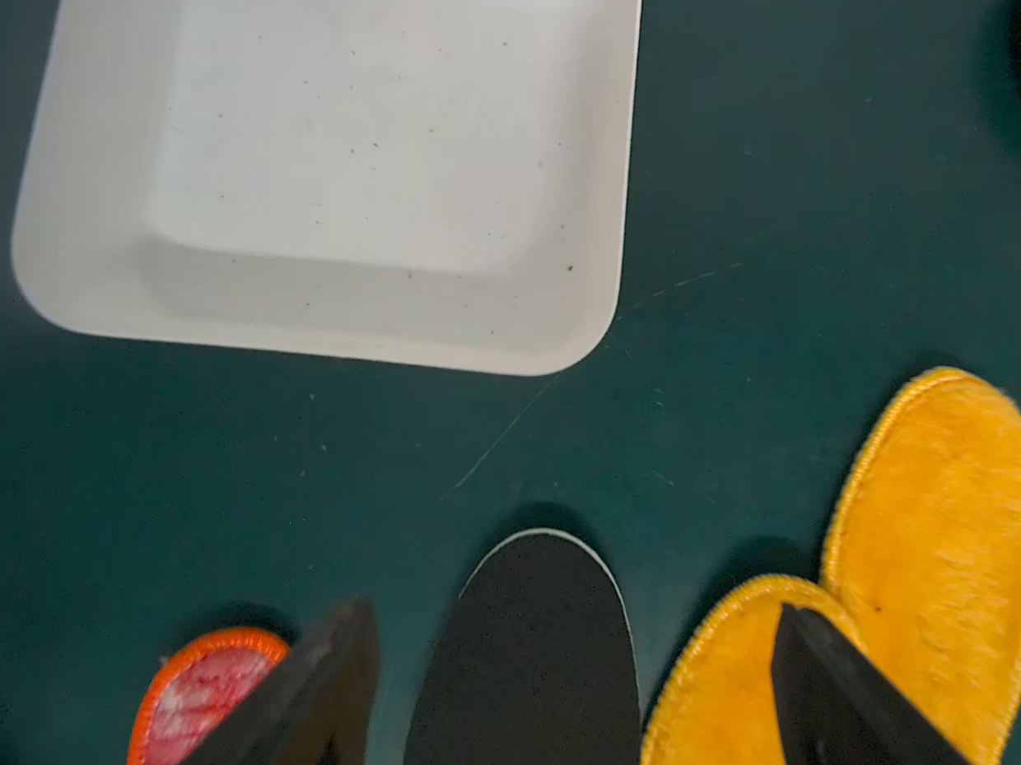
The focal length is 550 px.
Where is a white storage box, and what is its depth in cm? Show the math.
Location: (325, 104)
Endpoints: (45, 68), (632, 116)
Apparent size = √((632 - 45)² + (116 - 68)²) = 589 px
Physical size ≈ 23.5 cm
Depth = focal length · physical size / apparent size = 550 · 23.5 / 589 = 21.9 cm
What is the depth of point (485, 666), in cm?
19.3
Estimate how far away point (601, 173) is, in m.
0.22
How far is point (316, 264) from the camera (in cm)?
21.3
